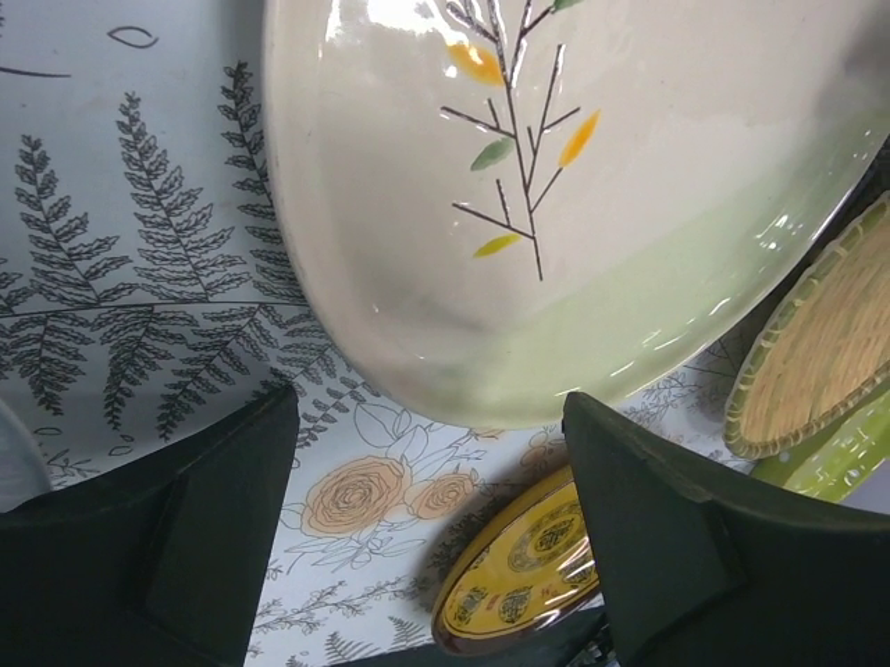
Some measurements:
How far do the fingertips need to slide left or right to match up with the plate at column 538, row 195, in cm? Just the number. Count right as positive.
+2.8
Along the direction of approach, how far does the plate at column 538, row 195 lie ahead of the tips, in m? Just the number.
0.035
